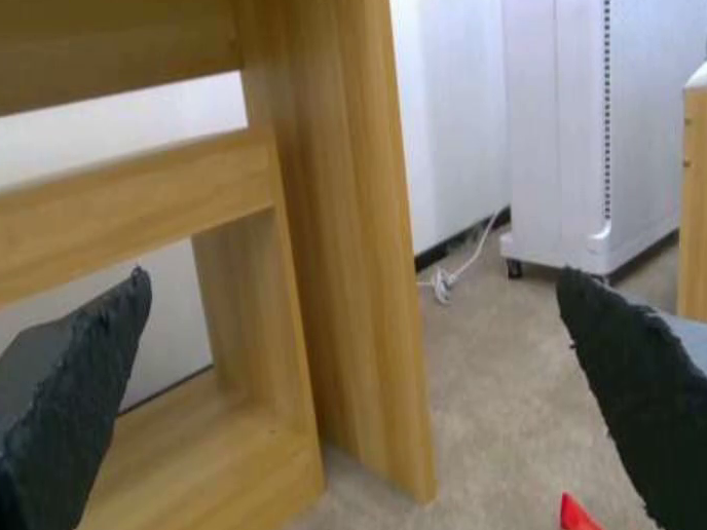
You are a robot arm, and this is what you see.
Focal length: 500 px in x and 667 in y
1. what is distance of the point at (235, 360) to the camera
979 millimetres
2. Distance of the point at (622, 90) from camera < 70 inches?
yes
